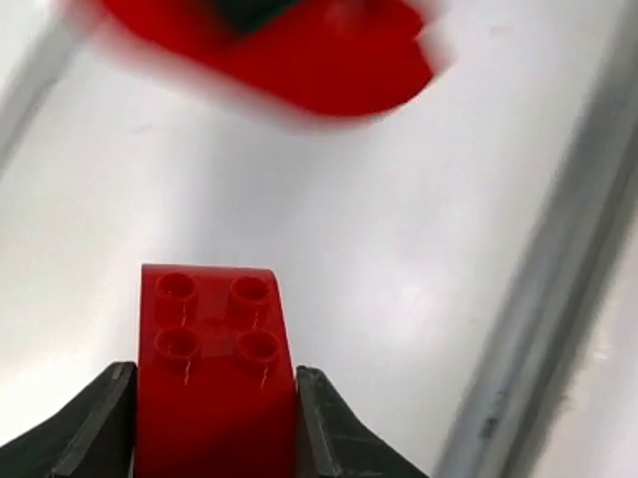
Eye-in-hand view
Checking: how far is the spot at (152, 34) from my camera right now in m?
around 0.10 metres
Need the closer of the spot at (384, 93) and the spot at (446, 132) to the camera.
the spot at (384, 93)
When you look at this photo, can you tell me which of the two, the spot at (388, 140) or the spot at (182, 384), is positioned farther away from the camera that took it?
the spot at (388, 140)
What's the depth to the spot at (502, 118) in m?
around 0.36 metres
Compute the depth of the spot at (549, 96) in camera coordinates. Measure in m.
around 0.37 metres
